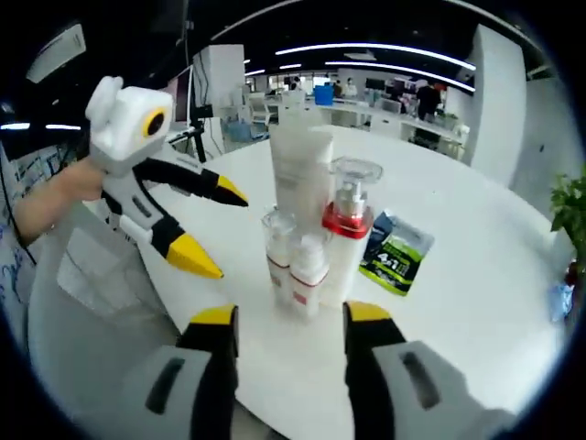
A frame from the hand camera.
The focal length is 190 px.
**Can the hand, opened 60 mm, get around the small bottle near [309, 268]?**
yes

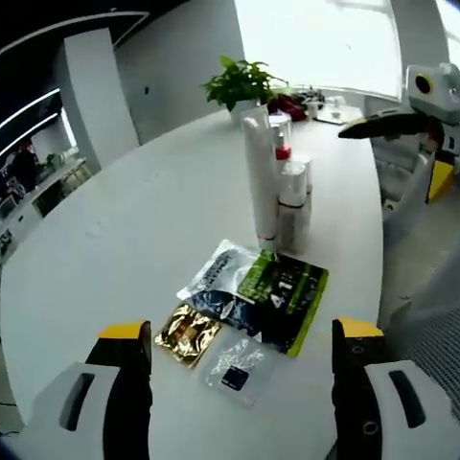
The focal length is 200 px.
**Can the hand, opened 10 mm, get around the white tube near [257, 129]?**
no

